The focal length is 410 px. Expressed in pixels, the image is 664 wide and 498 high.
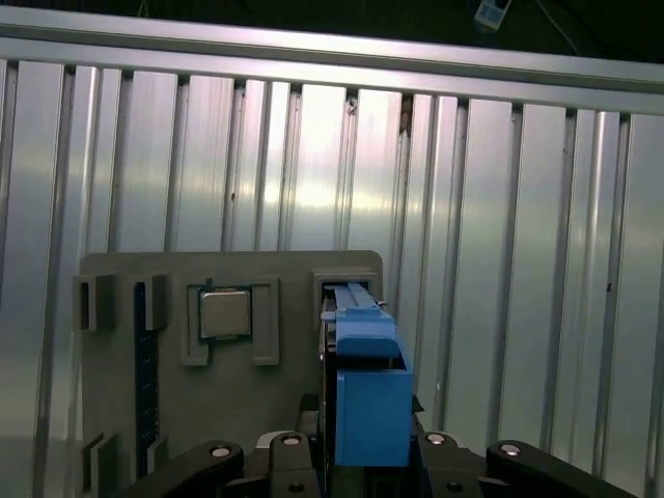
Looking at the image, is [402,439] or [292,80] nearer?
[402,439]

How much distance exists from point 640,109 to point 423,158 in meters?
0.163

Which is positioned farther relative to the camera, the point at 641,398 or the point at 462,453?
the point at 641,398

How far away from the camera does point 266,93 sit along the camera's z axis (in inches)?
11.54

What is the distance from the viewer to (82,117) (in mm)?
290

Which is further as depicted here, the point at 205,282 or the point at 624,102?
the point at 624,102

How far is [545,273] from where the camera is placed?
0.297 m

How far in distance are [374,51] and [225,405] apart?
10.61 inches

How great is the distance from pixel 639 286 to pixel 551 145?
0.402 feet

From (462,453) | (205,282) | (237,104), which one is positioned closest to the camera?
(462,453)

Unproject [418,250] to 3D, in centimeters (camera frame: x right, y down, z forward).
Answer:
(6.4, -0.2, 29.5)

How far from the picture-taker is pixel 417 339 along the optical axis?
29.5 centimetres

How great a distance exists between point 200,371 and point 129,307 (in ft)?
0.214

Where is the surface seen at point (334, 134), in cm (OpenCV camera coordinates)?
(0.4, -8.5, 29.3)

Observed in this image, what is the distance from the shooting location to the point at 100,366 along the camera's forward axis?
27.9 centimetres

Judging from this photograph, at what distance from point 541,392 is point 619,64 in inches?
9.62

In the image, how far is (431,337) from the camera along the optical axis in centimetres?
29.5

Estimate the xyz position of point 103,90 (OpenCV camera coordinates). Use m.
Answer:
(-0.161, -0.116, 0.290)

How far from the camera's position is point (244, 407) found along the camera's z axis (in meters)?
0.282

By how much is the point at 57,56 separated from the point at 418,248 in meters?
0.290

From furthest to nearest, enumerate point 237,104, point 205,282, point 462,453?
point 237,104
point 205,282
point 462,453

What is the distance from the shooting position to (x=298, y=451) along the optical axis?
105mm

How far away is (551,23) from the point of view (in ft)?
3.725
